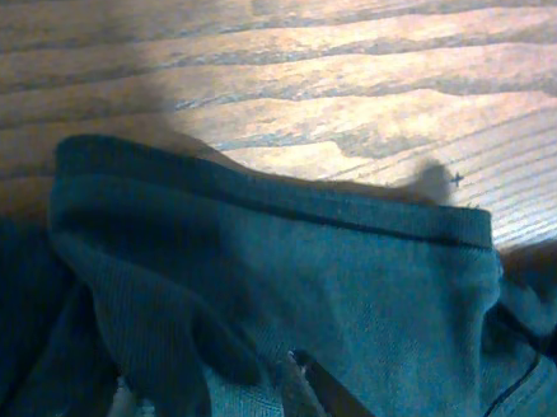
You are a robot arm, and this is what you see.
the garment at (216, 267) distance (gripper tips) (cm): 4.6
